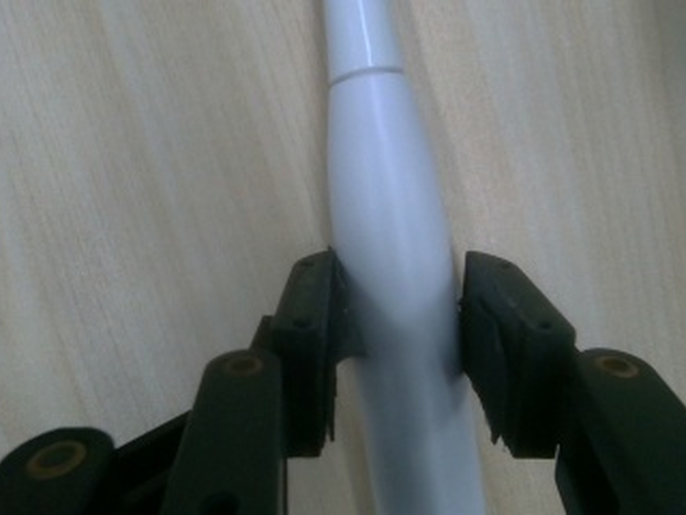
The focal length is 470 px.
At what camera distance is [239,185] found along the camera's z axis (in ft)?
0.38

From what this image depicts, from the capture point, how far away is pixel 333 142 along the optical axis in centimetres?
8.9

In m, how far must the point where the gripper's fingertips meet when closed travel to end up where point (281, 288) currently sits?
0.03

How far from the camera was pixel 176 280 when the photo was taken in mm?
118

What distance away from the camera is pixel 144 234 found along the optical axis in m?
0.12

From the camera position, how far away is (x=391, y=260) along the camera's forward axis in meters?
0.09

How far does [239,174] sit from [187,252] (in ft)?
0.08

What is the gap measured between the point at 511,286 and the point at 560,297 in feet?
0.17

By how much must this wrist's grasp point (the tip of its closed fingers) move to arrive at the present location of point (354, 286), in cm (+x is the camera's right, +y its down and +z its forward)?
(-1.0, -0.1, -2.3)

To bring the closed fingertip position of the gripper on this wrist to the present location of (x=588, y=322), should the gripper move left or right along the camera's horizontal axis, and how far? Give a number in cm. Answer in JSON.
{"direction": "right", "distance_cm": 5.4}

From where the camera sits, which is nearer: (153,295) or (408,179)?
(408,179)

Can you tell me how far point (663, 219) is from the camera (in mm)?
120

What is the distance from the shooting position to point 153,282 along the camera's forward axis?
117 millimetres

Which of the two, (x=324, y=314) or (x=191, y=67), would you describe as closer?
(x=324, y=314)

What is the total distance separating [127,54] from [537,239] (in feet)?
0.36

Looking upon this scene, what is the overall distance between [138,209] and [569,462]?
0.341 ft

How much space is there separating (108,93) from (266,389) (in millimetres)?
86

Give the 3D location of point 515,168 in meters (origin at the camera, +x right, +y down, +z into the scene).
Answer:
(0.044, -0.022, 0.116)

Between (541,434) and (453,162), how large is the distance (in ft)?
0.22

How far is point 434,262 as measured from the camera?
8.6cm

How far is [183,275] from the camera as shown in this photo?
0.385ft

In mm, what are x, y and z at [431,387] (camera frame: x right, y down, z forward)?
(17, 24, 86)

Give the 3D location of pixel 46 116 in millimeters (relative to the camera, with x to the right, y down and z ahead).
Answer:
(-69, -33, 110)

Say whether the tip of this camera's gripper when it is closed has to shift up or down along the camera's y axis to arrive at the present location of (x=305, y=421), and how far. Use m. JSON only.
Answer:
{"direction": "down", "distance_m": 0.019}

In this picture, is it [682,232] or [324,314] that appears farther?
[682,232]
